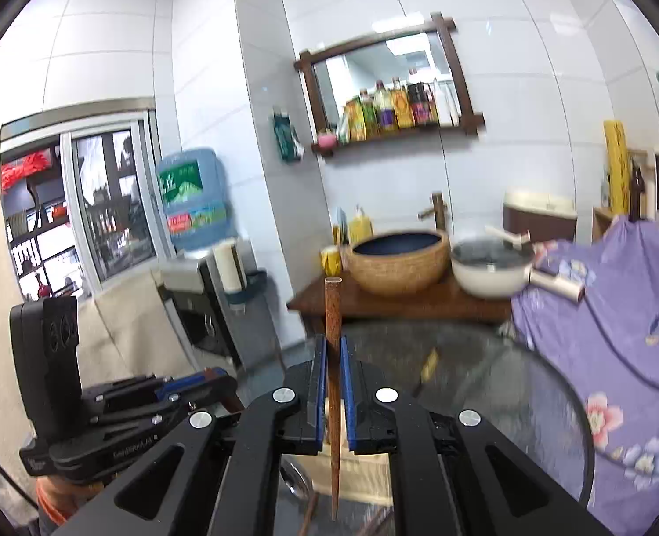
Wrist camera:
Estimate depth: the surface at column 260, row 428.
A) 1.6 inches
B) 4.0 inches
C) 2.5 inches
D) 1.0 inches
C
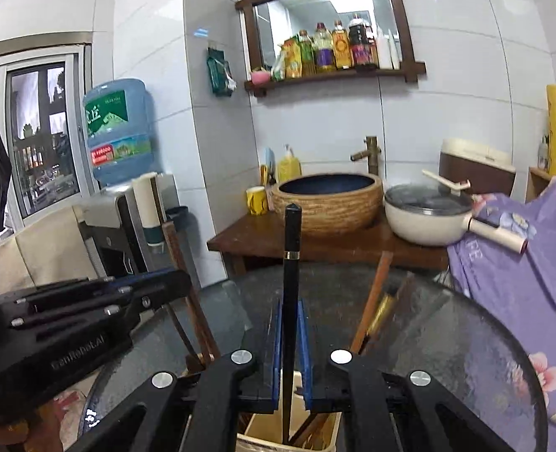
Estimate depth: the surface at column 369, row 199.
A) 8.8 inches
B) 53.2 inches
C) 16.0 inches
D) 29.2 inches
D
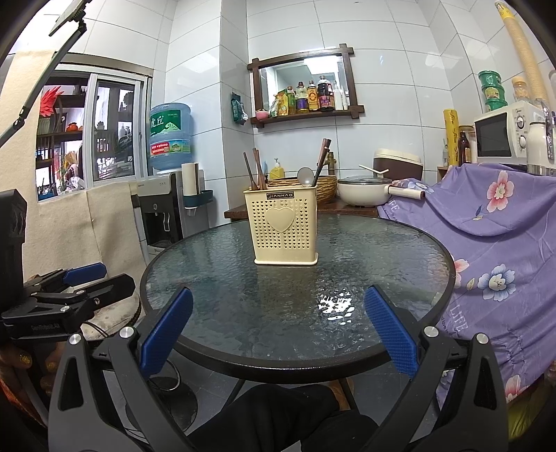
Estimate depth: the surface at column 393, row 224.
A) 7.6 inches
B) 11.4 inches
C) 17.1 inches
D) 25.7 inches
D
